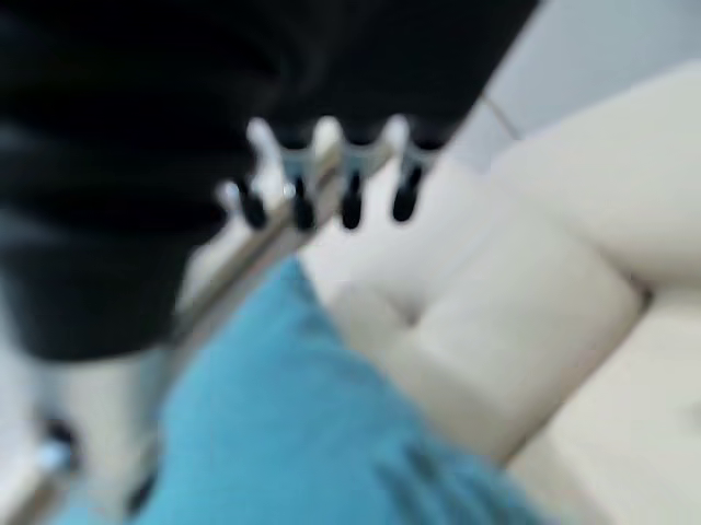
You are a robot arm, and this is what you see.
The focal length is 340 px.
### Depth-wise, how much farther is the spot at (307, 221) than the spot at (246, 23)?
Approx. 112 mm

